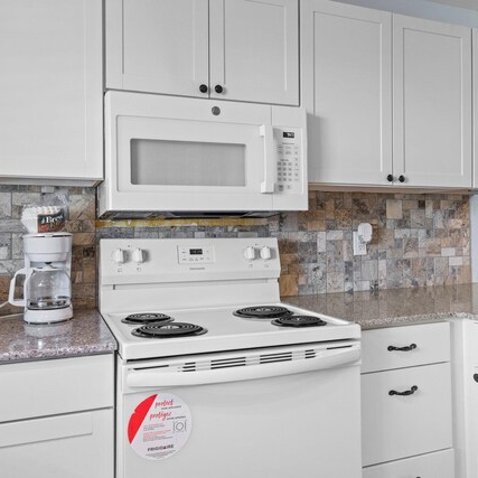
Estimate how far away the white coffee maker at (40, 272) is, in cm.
177.3
